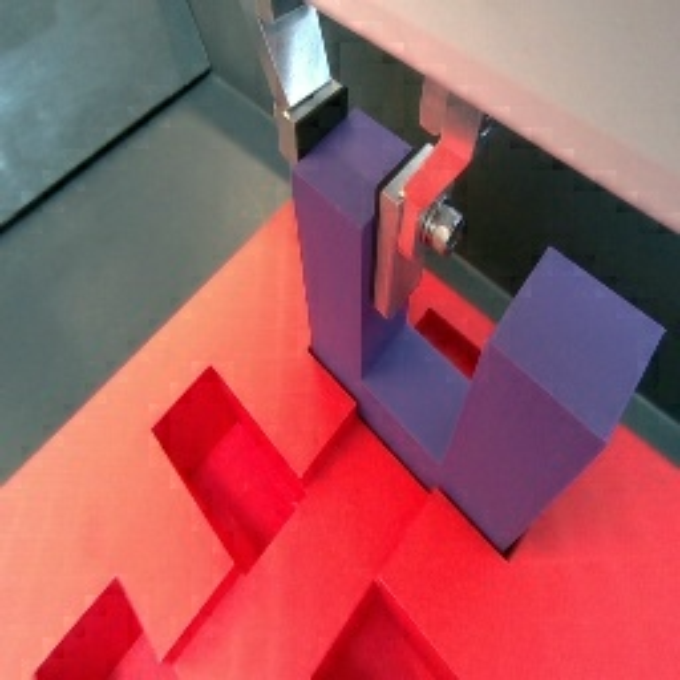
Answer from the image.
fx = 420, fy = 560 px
1. Looking at this picture, how long is the purple block at (561, 370), in centimeters? Number only.
7.7
2. Checking: how far is the purple block at (561, 370) from my camera right now, in centimeters? Number only.
9.6
